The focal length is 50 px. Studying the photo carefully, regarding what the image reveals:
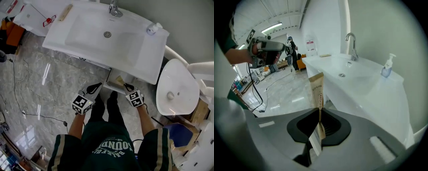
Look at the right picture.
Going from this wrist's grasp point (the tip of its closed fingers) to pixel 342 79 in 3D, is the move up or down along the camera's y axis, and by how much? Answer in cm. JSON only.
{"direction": "up", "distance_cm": 9.5}

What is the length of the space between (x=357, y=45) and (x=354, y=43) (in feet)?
0.80

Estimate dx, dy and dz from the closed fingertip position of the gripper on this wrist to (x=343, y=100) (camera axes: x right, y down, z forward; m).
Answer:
(0.080, 0.004, 0.050)

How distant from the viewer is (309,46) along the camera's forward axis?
4.172 feet

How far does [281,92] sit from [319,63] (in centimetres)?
146.2

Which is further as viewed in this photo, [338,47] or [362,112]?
[338,47]

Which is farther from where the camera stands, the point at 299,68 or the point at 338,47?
the point at 299,68

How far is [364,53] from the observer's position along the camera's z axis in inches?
17.71

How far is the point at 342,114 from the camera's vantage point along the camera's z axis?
0.07 metres

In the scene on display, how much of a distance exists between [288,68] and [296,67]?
1.36 m

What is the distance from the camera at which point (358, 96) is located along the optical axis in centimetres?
11.9

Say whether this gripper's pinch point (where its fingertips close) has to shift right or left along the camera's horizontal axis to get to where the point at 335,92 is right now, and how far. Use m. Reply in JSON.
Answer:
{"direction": "right", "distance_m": 0.060}

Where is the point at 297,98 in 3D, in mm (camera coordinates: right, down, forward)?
(-565, 350, 1088)

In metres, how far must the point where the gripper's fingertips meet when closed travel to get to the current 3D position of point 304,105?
0.98

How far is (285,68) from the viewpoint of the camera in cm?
330.1

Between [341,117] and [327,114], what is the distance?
0.03 meters

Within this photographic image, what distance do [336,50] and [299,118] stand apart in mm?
878

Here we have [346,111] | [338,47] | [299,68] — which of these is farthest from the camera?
[299,68]

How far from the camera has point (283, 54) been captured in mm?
3261

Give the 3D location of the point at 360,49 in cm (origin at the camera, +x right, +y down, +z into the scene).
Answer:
(49.8, -44.1, 47.8)

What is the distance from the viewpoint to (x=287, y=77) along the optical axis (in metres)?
2.03

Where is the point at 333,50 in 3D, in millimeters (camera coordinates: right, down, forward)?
(194, -555, 742)

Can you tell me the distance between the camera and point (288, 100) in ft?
3.45

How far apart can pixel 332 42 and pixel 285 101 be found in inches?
61.47

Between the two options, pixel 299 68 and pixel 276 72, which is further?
pixel 276 72

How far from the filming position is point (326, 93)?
1.021 ft

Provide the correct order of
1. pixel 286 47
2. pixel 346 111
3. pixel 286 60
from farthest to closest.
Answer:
pixel 286 60
pixel 286 47
pixel 346 111
